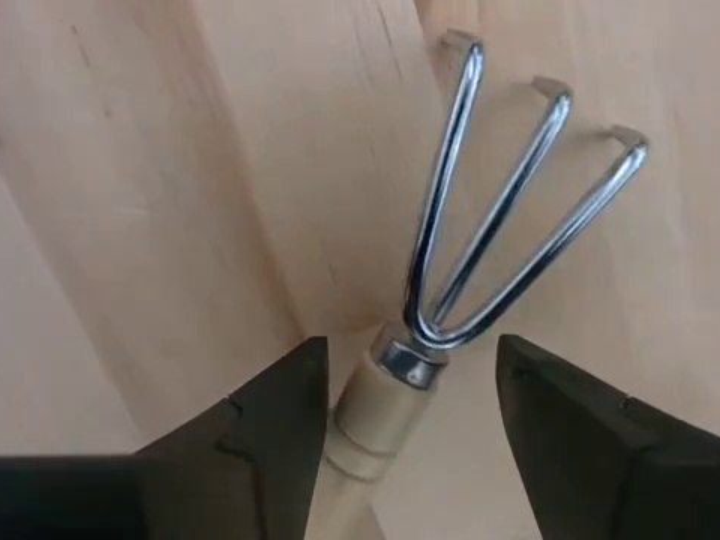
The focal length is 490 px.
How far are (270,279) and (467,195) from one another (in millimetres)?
48

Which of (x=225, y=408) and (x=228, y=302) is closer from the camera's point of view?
(x=225, y=408)

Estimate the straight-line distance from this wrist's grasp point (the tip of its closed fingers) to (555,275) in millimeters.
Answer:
37

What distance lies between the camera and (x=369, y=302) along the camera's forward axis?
11.2 centimetres

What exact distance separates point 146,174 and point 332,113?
4.1 cm

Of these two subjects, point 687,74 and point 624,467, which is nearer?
point 624,467

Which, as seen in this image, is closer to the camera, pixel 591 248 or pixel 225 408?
pixel 225 408

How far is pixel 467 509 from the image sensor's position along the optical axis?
0.413ft

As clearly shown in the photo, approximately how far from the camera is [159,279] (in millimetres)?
108

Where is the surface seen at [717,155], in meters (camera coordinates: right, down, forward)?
(0.081, -0.026, 0.106)

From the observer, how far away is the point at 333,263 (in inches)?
4.29

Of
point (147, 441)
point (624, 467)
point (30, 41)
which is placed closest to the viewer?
point (624, 467)

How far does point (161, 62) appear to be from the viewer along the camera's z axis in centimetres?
9.8

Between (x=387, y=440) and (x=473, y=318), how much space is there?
0.034 m

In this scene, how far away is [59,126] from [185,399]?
0.214ft

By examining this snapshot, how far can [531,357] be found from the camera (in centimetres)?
9.0

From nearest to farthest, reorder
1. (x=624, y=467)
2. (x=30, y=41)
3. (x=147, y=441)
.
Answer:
(x=624, y=467) → (x=30, y=41) → (x=147, y=441)

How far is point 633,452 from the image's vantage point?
0.194 feet

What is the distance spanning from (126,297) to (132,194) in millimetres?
23

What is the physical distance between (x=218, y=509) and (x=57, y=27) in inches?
3.84

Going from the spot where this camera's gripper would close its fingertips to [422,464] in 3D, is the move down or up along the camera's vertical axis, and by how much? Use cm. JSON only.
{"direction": "down", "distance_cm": 3.0}

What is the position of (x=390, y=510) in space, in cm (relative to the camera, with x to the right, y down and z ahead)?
(0.8, 6.3, 12.5)

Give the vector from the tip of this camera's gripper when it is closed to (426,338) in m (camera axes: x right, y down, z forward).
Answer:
(0.002, -0.004, -0.002)

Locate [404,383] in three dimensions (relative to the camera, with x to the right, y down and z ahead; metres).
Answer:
(0.010, 0.025, 0.105)

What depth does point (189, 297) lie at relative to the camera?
110 mm

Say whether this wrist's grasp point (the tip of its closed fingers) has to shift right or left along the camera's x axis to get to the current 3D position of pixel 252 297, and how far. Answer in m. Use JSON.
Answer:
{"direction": "left", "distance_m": 0.037}

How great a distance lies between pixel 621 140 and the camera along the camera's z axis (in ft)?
0.344
